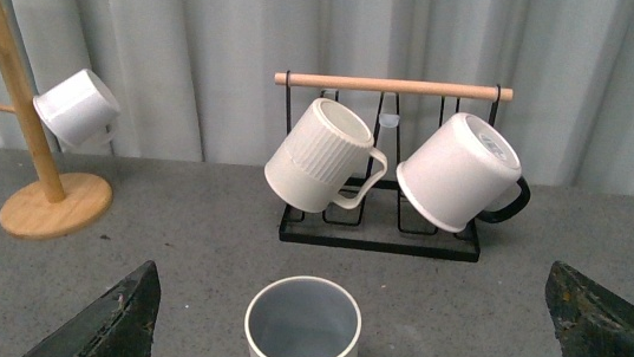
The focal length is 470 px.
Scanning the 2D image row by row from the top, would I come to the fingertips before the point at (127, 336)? Yes.
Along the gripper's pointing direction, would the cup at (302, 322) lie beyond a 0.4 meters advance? No
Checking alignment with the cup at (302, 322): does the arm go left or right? I'd say left.
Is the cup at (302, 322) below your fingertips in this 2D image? Yes.
